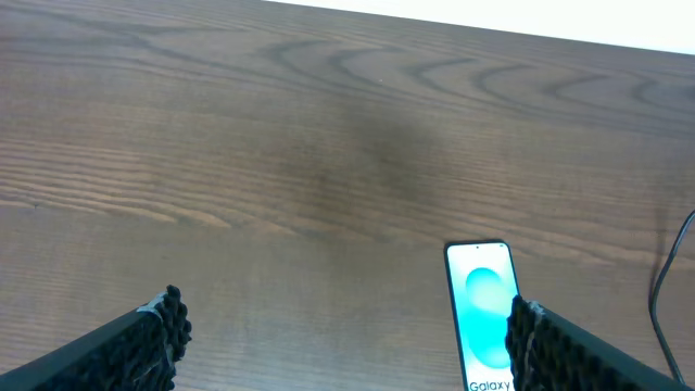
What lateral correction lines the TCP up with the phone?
Right 14.5 cm.
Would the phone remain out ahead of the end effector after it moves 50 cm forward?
No.
